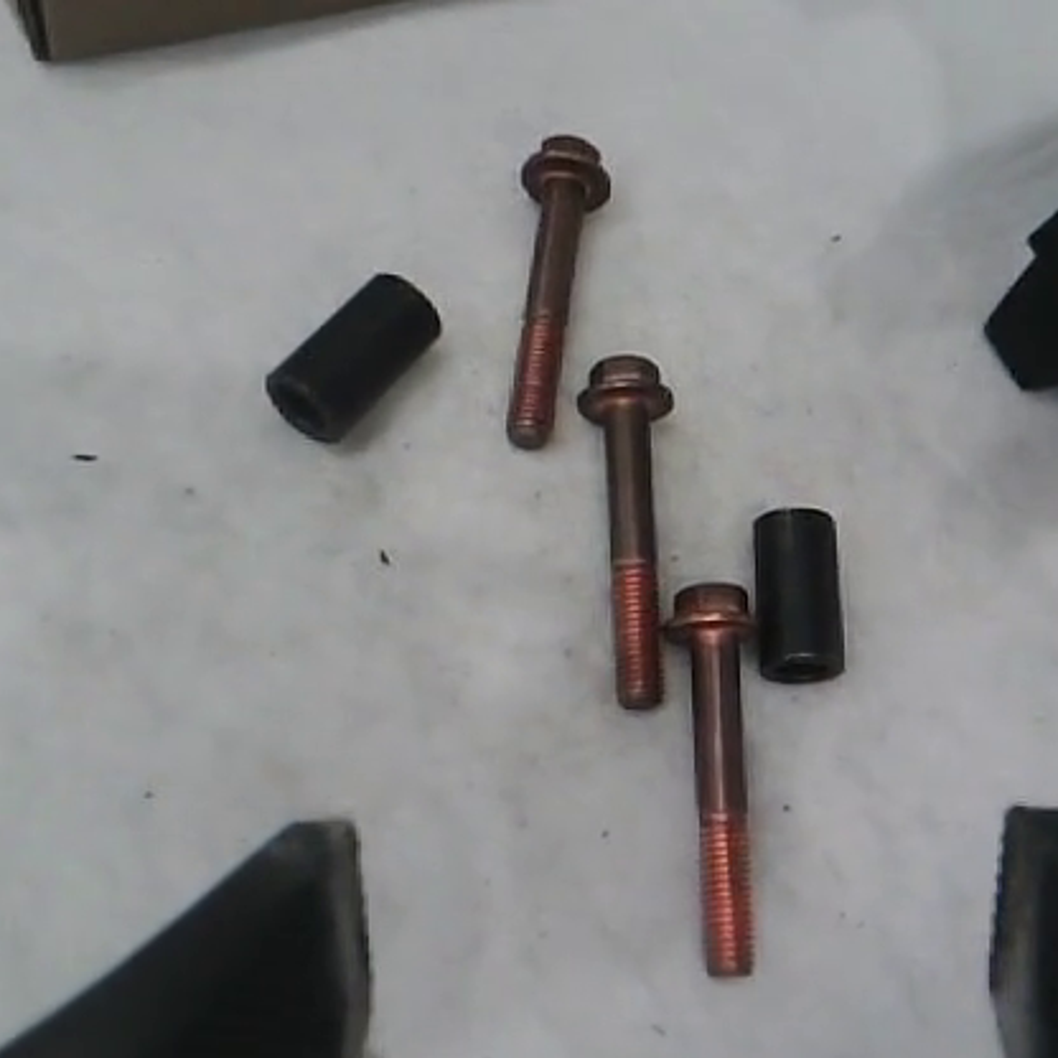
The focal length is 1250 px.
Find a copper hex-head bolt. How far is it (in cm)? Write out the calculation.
Location: (708, 624)
Edges: (709, 586), (712, 975)
Apparent span = √((712 − 709)² + (975 − 586)²) = 389 px
True span ≈ 7.3 cm
Distance = focal length × true span / apparent span = 1250 × 7.3 / 389 = 23.5 cm
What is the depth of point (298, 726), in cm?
22.6
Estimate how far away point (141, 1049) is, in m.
0.08
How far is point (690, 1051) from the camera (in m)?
0.23
